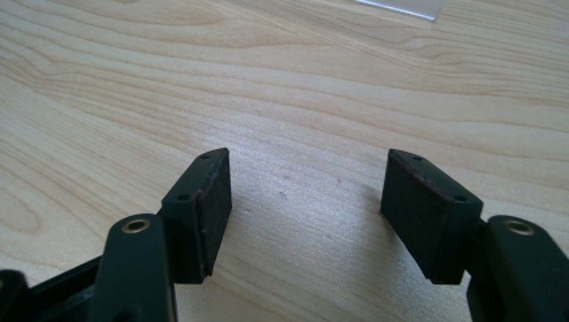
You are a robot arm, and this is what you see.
How far off is the surface at [537, 105] from whoever took this picture in meters?
=> roughly 0.131 m
The surface at [214, 83] — depth in meters?
=> roughly 0.136 m
For the surface at [391, 208] and the surface at [90, 61], whose distance to the camera is larger?
=> the surface at [90, 61]
I need the actual distance from the surface at [54, 191] to the surface at [214, 83], not the on-screen one. Use meters.
=> roughly 0.077 m
Compare the depth of the surface at [177, 197] and the surface at [54, 191]. Which is farther?
=> the surface at [54, 191]
